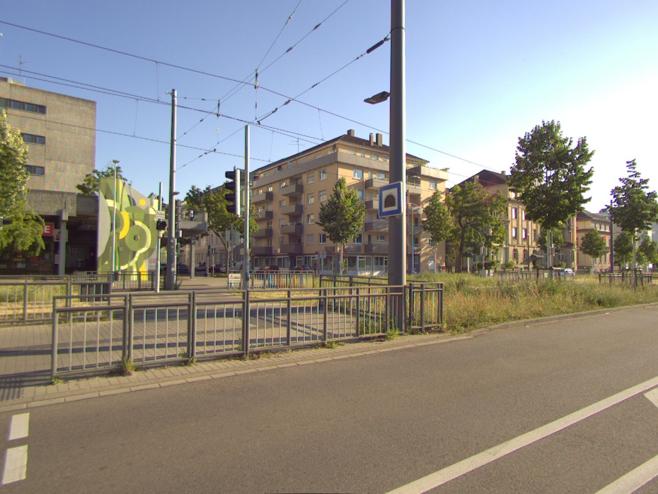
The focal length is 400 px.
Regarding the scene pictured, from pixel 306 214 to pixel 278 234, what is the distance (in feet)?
25.5

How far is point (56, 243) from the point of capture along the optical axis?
119ft

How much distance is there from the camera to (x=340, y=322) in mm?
8921

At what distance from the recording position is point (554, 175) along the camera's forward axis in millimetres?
15071

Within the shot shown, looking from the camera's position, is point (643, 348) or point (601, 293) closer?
point (643, 348)

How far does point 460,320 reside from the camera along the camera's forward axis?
911 cm

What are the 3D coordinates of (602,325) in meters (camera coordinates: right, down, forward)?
(6.20, 1.72, 9.43)

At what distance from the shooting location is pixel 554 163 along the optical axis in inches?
572

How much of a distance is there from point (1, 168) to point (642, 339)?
19.6m

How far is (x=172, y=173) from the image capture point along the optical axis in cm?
2052

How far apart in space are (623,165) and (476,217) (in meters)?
50.4

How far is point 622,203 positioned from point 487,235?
43753 mm

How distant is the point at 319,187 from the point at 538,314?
45541mm

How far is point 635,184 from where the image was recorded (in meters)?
20.5

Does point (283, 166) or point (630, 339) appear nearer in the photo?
point (630, 339)

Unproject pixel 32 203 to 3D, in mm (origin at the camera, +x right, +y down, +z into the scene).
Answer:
(-22197, -3093, 29477)

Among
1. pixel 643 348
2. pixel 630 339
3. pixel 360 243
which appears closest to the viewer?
pixel 643 348

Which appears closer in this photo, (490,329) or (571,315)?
(490,329)

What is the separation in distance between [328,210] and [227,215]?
17910 mm

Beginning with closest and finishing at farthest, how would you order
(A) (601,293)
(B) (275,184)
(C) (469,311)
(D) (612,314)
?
(C) (469,311), (D) (612,314), (A) (601,293), (B) (275,184)

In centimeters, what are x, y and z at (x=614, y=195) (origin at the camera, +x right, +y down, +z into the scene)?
(1440, -250, 2106)

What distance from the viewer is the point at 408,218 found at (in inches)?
2350

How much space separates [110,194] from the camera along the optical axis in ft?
109
